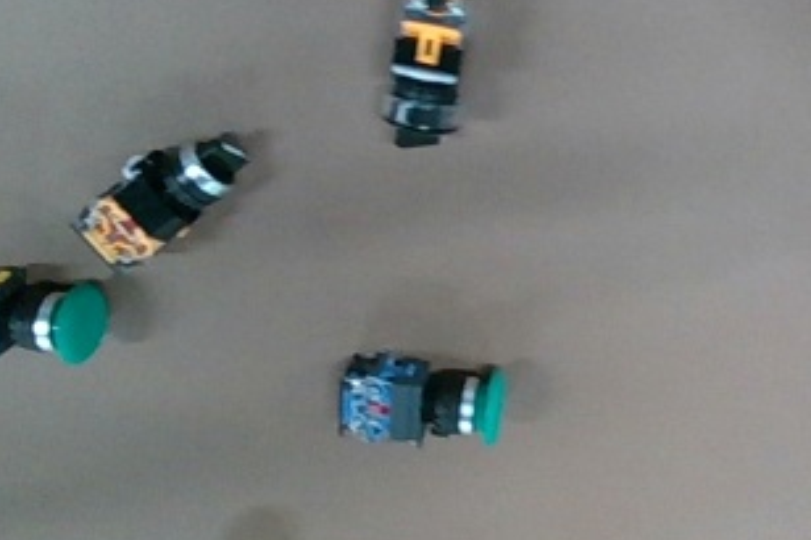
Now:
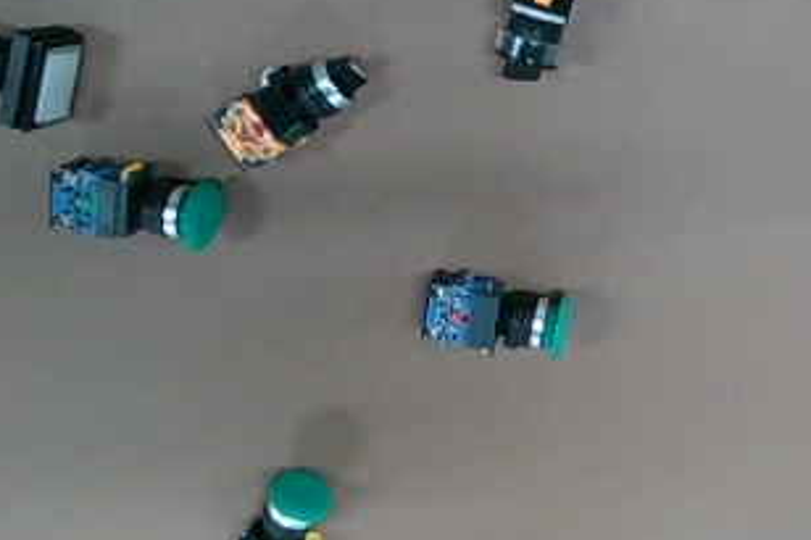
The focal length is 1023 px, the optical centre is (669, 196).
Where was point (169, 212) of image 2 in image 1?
[41, 324]
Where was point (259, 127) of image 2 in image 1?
[129, 225]
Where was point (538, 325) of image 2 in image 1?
[467, 409]
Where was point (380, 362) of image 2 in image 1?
[303, 458]
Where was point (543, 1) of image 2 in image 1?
[428, 59]
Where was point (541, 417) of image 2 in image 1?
[486, 501]
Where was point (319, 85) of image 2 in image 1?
[189, 173]
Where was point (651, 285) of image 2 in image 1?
[592, 352]
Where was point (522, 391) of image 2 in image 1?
[462, 475]
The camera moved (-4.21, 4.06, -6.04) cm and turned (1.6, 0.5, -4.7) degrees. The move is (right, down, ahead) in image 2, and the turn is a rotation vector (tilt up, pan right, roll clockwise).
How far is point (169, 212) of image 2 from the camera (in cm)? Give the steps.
Same point in image 1: (41, 324)
Lens distortion: too large to triangulate
Estimated depth ≈ 52.7 cm
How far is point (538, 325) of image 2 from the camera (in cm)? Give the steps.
Same point in image 1: (467, 409)
Lens distortion: small
With the camera's turn undone = (467, 409) rotated by (-1.6, -0.5, 4.7) degrees = (438, 422)
Disparity in x = 438 − 538 = -100 px
Pixels from centre = 438 − 669 = -231 px
Depth = (focal length × move right − pixels from centre × move ahead) ÷ disparity = (1023 × (-4.21) − (-231) × (-6.04)) ÷ (-100) = (-4306.83 − 1395.24) ÷ (-100) = -5702.07 ÷ (-100) = 57.0 cm
